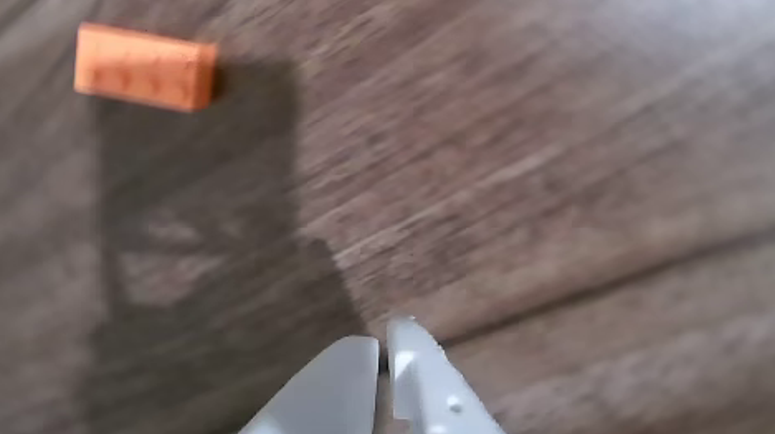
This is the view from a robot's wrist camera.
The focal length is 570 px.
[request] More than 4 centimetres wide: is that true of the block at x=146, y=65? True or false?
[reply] False.
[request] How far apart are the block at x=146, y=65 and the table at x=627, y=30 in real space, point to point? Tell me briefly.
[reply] It comes to 11.6 centimetres.
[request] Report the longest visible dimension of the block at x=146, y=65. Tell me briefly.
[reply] Estimated 3.8 centimetres.
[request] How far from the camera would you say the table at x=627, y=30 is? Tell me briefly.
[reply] It's 12.9 centimetres away.
